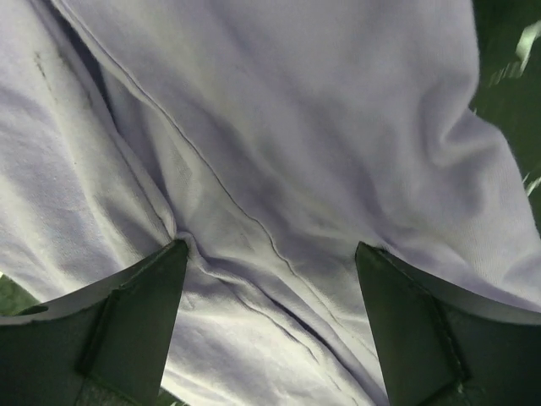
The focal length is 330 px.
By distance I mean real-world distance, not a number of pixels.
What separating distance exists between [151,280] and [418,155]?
105mm

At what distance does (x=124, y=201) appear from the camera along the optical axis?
134 mm

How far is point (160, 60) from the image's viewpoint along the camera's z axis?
11.1cm

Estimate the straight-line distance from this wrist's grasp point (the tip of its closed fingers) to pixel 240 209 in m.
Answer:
0.03

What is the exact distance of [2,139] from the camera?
126mm

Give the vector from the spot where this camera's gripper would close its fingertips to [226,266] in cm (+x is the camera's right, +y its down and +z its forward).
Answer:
(-2.0, 0.8, 0.1)

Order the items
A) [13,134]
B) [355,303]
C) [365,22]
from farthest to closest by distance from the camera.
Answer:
[355,303] → [13,134] → [365,22]

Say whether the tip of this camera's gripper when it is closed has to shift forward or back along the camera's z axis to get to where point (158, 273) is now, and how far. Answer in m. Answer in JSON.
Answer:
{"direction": "back", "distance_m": 0.034}

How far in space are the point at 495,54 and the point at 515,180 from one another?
0.05 m

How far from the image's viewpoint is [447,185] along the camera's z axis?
128 mm

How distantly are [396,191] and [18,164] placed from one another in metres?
0.15

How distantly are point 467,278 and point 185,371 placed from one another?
0.15 m

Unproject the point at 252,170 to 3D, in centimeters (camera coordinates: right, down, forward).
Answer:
(-0.9, -1.4, 13.1)

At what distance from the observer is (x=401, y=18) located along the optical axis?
0.338 ft

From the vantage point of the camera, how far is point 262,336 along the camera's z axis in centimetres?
17.4

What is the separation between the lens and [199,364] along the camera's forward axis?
182mm

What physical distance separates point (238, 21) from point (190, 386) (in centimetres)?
18.8

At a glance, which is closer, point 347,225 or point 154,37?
point 154,37

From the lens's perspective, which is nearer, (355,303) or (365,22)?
(365,22)

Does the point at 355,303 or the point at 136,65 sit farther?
the point at 355,303

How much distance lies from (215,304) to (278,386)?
0.257 feet

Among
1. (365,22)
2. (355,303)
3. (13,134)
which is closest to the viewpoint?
(365,22)

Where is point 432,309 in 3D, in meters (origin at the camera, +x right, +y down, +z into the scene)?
(0.039, 0.025, 0.080)

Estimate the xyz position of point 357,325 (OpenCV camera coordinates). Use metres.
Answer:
(0.041, 0.058, 0.160)

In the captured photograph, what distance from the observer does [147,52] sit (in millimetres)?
109

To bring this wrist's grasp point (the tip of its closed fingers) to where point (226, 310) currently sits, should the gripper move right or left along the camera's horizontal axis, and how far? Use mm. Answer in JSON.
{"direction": "left", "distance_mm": 21}

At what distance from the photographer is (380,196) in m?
0.13
